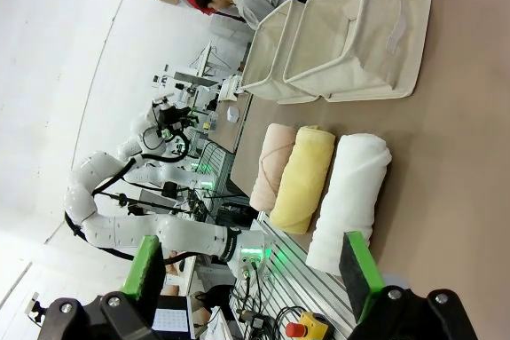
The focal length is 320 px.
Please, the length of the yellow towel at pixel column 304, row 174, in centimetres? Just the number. 21.3
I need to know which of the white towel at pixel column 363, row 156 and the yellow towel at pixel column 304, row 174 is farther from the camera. yellow towel
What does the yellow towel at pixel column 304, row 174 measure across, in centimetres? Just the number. 8.6
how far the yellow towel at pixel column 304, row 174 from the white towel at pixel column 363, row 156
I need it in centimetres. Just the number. 18.7
